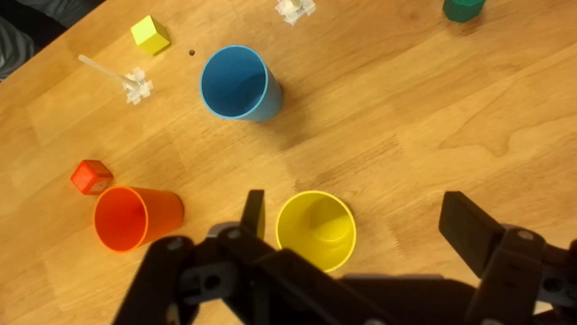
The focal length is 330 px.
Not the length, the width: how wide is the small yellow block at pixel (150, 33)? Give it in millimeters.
About 43 millimeters.

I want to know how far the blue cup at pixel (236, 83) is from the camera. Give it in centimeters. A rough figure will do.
About 40 centimeters.

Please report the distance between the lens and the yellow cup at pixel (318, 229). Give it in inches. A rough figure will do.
About 16 inches.

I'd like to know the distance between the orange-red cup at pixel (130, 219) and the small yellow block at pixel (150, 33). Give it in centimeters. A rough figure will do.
About 25 centimeters.

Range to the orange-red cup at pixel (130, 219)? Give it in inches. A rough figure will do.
About 17 inches.

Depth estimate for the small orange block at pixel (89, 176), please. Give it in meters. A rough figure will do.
About 0.46 meters.

